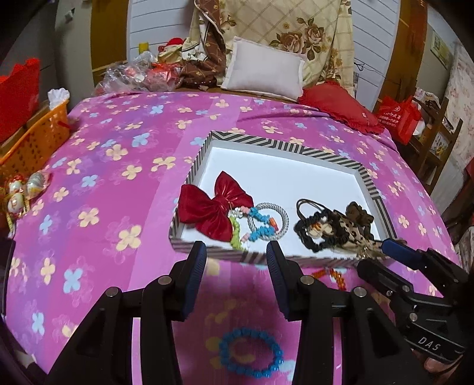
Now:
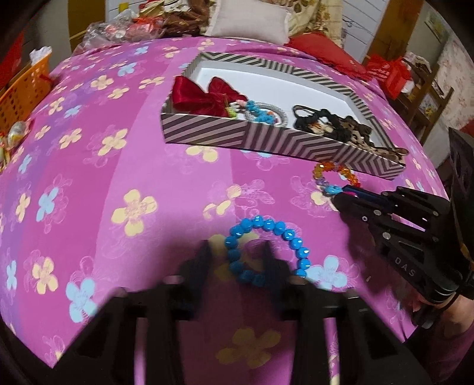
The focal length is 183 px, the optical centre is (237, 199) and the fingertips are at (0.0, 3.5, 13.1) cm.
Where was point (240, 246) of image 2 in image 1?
[230, 347]
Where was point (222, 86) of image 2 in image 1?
[227, 186]
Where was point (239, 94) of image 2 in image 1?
[244, 194]
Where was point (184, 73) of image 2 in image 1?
[192, 171]
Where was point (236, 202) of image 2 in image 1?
[231, 313]
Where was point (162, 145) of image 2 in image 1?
[171, 254]
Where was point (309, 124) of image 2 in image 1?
[310, 225]
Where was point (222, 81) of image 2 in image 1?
[228, 179]
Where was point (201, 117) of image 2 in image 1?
[204, 244]
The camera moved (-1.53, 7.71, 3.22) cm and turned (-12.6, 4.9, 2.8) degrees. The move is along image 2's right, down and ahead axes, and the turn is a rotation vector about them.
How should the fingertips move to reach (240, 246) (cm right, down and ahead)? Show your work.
In image 1: (230, 347)
Lens distortion: too large to triangulate
Depth by eye ≈ 13.1 cm
Right of the camera = (x − centre x) × depth ÷ focal length = (240 − 237) × 13.1 ÷ 183 = 0.2 cm
Down from the camera = (y − centre y) × depth ÷ focal length = (246 − 199) × 13.1 ÷ 183 = 3.4 cm
From the fingertips = (right, down, depth) − fingertips = (0.2, 3.4, 13.1) − (0.0, 3.5, 13.1) = (0.2, -0.1, 0.0) cm
If I closed now, would that point be between the fingertips? yes
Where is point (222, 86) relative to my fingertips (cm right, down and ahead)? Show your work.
In image 1: (227, 186)
Lens distortion: too large to triangulate
Depth by eye ≈ 20.5 cm
Right of the camera ≈ -2.0 cm
Down from the camera ≈ -14.7 cm
From the fingertips = (right, down, depth) − fingertips = (-2.0, -14.7, 20.5) − (0.0, 3.5, 13.1) = (-2.0, -18.2, 7.4) cm
If I closed now, would that point be between the fingertips? no
